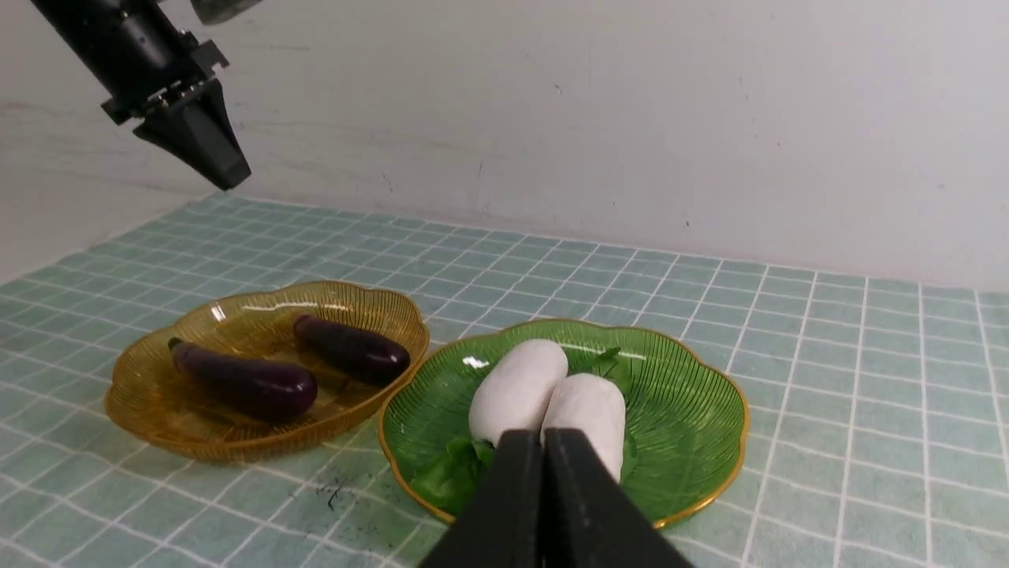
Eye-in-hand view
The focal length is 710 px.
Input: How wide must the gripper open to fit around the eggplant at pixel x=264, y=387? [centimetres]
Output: ~3.9 centimetres
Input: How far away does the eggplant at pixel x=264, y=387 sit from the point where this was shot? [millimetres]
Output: ~540 millimetres
